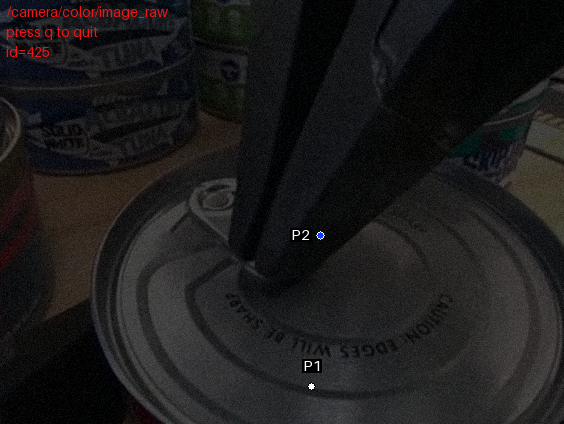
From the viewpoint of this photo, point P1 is 6.8 centimeters away.
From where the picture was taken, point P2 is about 7.5 centimeters away.
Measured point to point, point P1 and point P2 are 2.3 centimeters apart.
